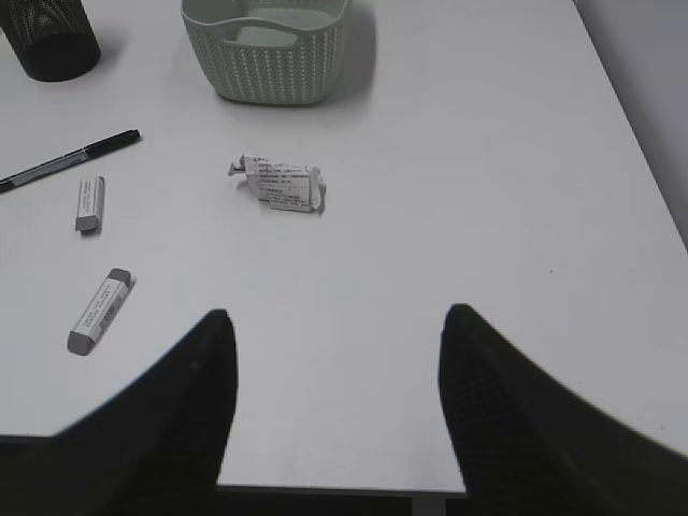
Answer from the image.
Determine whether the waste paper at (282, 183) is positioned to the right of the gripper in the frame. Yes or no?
no

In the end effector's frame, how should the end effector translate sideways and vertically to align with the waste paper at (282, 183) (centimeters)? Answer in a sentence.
To center the waste paper at (282, 183) on the tool axis, the gripper moves 4.2 centimeters left and 6.2 centimeters down.

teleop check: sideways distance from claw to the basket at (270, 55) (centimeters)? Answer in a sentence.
Taken left-right from the claw, the basket at (270, 55) is located 5.5 centimeters left.

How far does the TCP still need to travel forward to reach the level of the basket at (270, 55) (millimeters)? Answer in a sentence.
In the gripper's forward direction, the gap from the tips to the basket at (270, 55) measures 395 millimeters.

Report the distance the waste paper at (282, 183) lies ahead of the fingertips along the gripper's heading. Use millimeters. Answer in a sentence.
Along the gripper's pointing direction, the waste paper at (282, 183) lies ahead of the fingertips by 306 millimeters.

